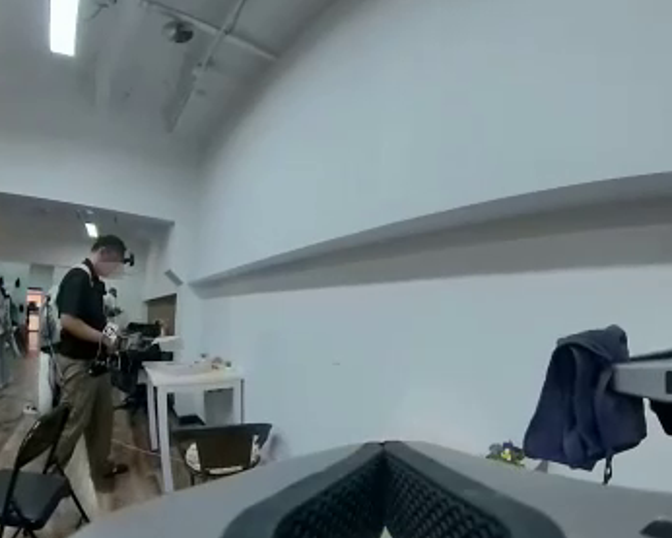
Need to know if the cloth located at (583, 397) is further from the camera than the spot at (162, 364). Answer in JSON. -> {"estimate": false}
The spot at (470, 408) vs the spot at (267, 261), which is nearer the lens? Answer in JSON. -> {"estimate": "spot at (470, 408)"}
For this image, determine the depth of the spot at (529, 414). [centimetres] Answer in JSON. -> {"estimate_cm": 59.5}
What depth does the camera see the spot at (280, 321) at in centimetres? Answer in JSON. -> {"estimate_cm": 157.3}
Is the spot at (523, 49) less than 30 centimeters away from where the picture was taken? Answer in JSON. -> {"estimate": false}
